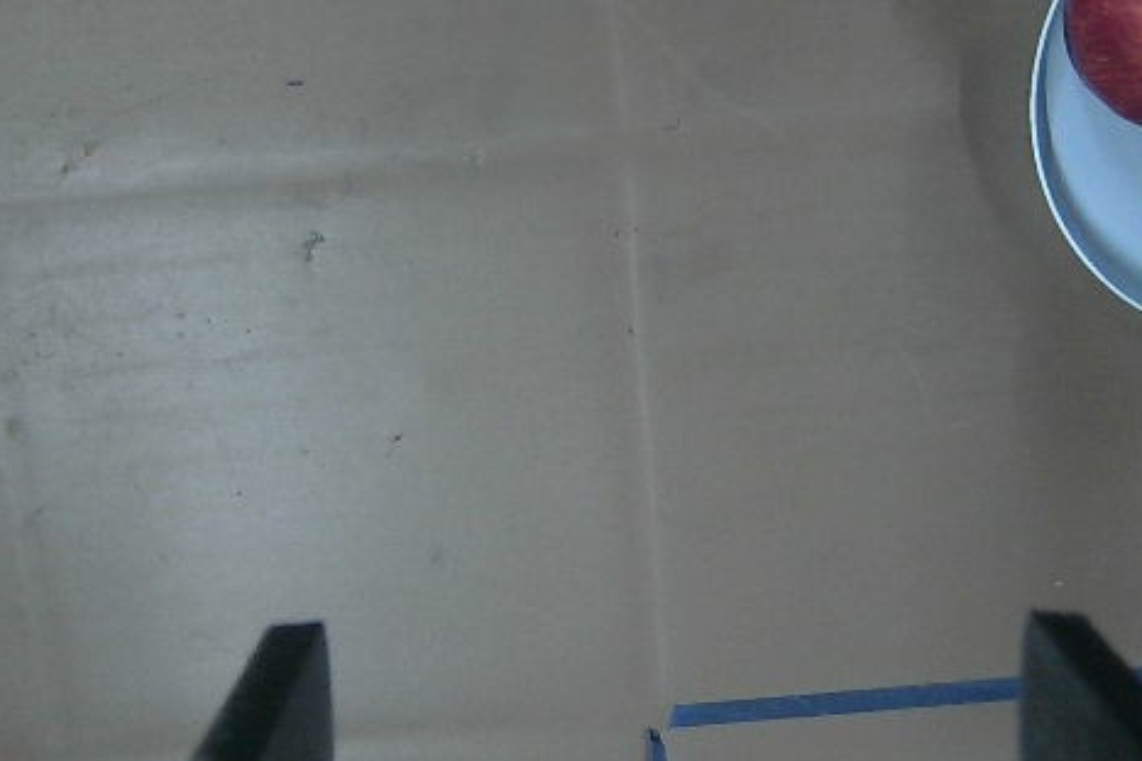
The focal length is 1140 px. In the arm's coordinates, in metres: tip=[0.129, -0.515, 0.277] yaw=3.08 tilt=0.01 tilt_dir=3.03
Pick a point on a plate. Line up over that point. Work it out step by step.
Plate: at (1099, 162)
Spot straight below the gripper: (611, 313)
Offset right in the image: about 0.181 m
Offset up in the image: about 0.054 m
Image right, in the arm's axes = (cos(yaw), sin(yaw)) = (cos(3.08), sin(3.08)) = (-0.998, 0.062)
Image up, in the arm's axes = (-sin(yaw), cos(yaw)) = (-0.062, -0.998)
Move = offset right * image right + offset up * image up = 0.181 * (-0.998, 0.062) + 0.054 * (-0.062, -0.998) = (-0.184, -0.043) m
Target = tip + move = (0.129, -0.515) + (-0.184, -0.043) = (-0.055, -0.558) m
Length of the move = sqrt((-0.184)^2 + (-0.043)^2) = 0.189 m
Lined up to begin with (within 0.02 m)? 0.189 >= 0.02, so no
